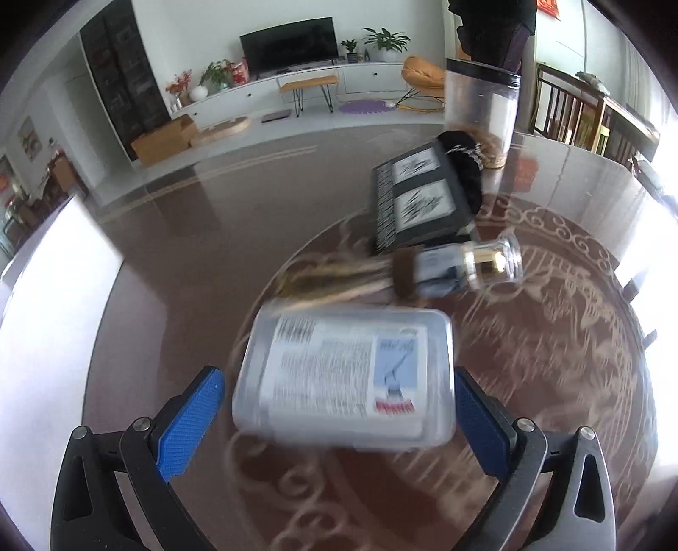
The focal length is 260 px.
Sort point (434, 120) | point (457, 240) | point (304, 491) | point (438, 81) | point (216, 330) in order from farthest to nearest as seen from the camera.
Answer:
1. point (434, 120)
2. point (438, 81)
3. point (216, 330)
4. point (457, 240)
5. point (304, 491)

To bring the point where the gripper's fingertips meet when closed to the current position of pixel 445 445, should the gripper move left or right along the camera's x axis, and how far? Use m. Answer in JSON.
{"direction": "right", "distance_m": 0.055}

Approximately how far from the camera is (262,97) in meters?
1.926

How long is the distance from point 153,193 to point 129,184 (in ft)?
8.487

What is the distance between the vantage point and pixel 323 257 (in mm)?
180

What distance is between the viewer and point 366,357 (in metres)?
0.100

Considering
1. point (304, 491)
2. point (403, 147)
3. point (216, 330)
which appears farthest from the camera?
point (403, 147)

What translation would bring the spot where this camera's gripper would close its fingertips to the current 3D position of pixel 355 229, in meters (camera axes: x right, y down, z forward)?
(0.017, -0.083, 0.061)

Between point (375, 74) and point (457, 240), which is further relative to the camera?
point (375, 74)

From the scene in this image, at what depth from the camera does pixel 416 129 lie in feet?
0.982

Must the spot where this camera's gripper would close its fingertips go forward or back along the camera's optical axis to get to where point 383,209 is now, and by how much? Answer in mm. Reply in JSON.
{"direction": "forward", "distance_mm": 31}

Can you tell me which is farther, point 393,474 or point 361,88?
point 361,88

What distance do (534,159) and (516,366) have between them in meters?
0.315

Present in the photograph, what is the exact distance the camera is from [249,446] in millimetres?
113

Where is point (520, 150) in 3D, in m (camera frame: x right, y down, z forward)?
(0.267, -0.204, 0.258)

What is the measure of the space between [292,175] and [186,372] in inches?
8.40

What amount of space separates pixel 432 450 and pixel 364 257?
0.126 meters

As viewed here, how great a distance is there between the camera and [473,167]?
17.4 cm

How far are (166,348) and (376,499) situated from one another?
160 millimetres

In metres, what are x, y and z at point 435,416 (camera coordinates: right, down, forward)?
(0.039, 0.047, 0.087)

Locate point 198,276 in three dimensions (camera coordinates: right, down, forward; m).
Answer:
(-0.106, -0.014, 0.188)

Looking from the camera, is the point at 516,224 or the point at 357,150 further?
the point at 357,150

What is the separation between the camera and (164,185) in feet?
1.045

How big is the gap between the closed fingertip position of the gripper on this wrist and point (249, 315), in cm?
6.4

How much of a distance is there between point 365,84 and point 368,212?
2.529m

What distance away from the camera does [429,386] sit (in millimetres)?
92

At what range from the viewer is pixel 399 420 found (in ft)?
0.286
